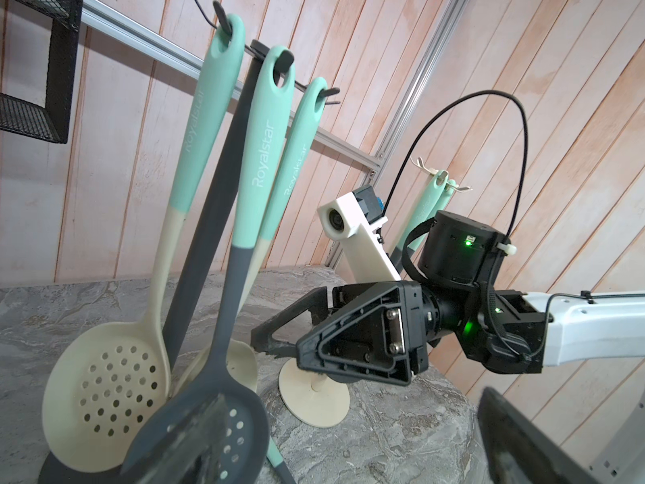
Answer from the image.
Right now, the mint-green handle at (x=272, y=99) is 14.4 cm from the gripper tips.
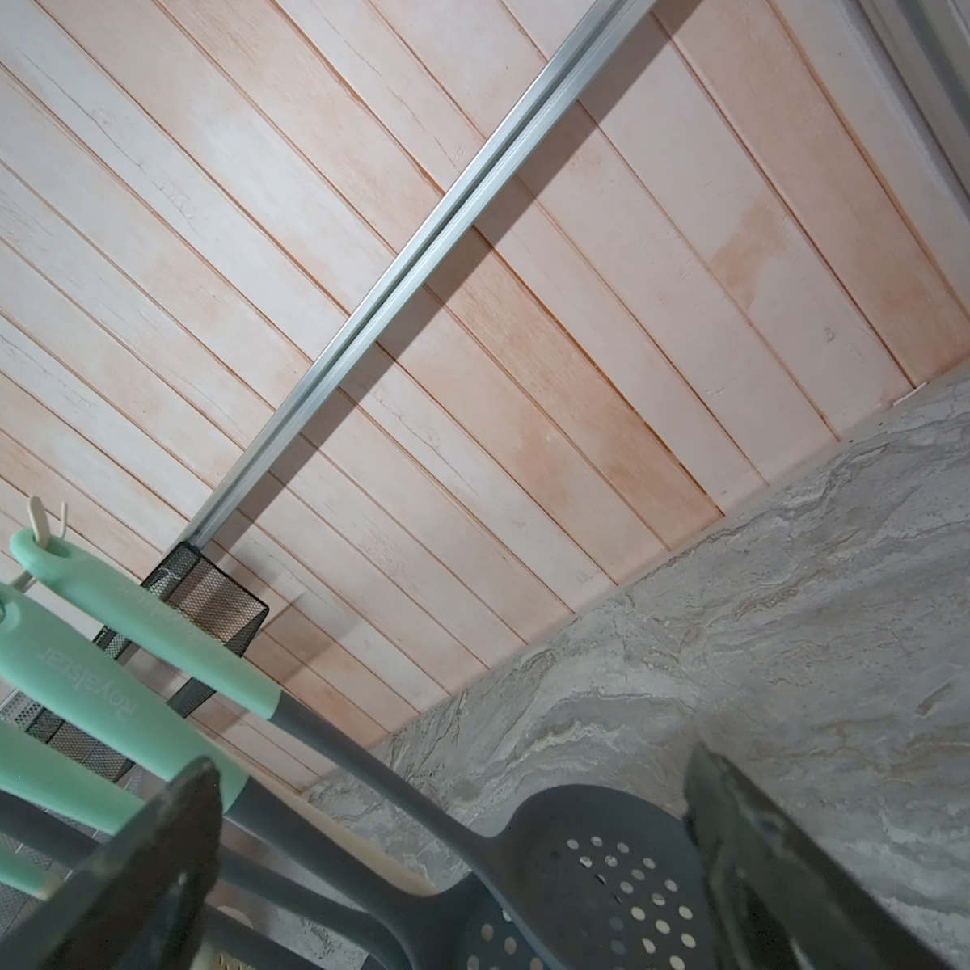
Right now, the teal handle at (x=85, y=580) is 16.3 cm from the gripper tips.
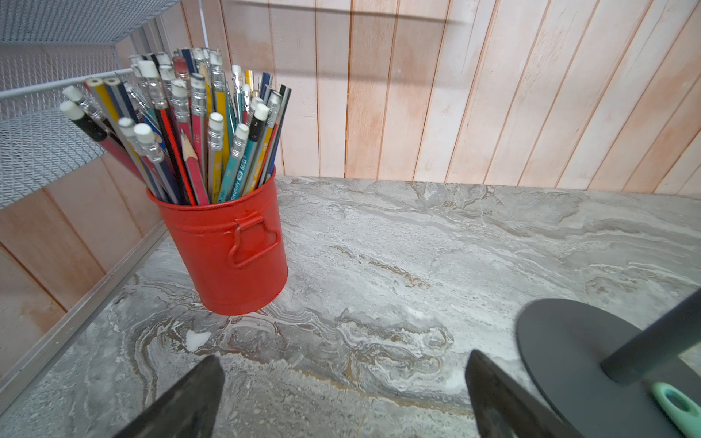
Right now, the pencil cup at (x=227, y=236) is 12.6 cm from the gripper tips.
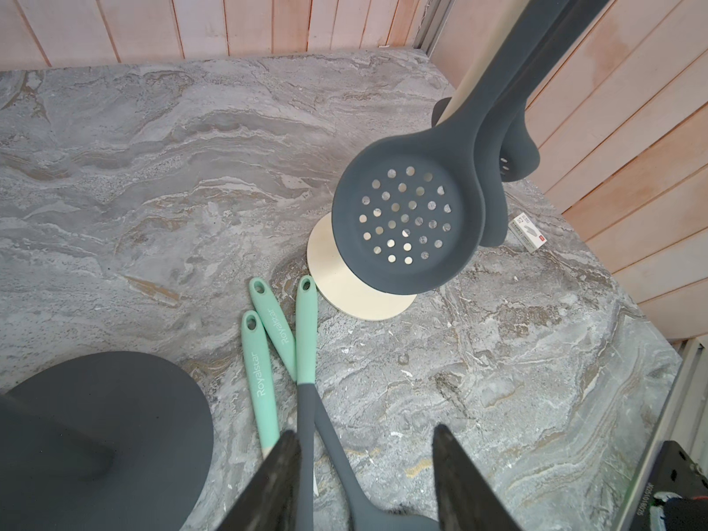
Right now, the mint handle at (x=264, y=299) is 20.9 cm from the gripper tips.
